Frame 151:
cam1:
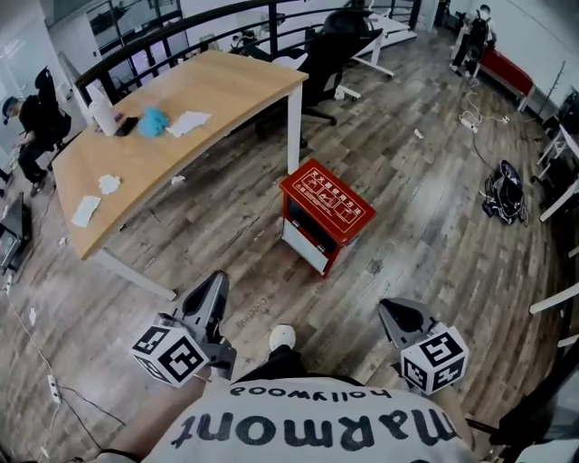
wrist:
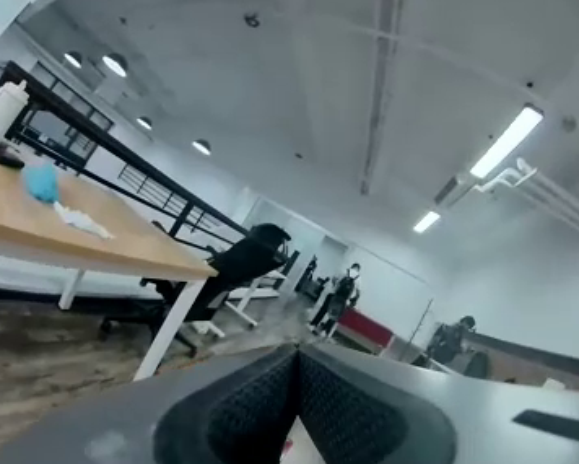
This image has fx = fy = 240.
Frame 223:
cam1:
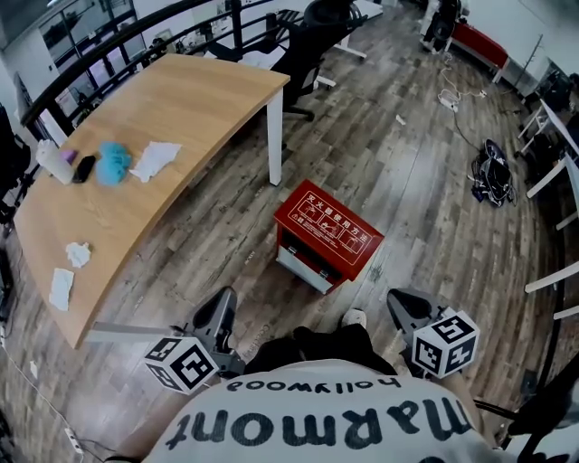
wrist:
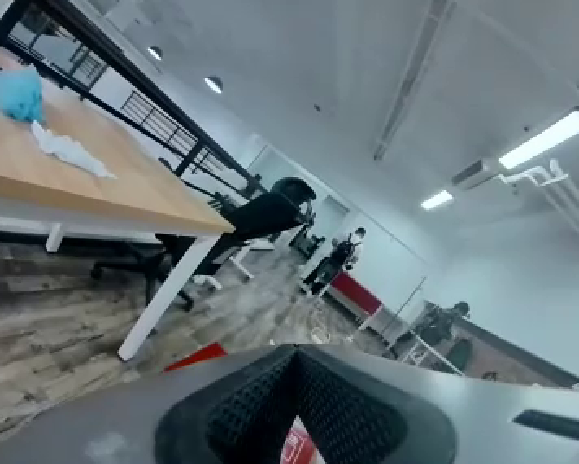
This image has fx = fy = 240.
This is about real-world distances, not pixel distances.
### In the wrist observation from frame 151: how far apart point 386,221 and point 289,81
12.4 feet

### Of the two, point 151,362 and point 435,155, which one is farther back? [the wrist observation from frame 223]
point 435,155

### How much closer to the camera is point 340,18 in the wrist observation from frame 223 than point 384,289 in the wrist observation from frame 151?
8.5 feet

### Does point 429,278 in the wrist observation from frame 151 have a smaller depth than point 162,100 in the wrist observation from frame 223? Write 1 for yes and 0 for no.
0

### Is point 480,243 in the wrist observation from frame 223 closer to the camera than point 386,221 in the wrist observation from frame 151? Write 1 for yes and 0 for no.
1

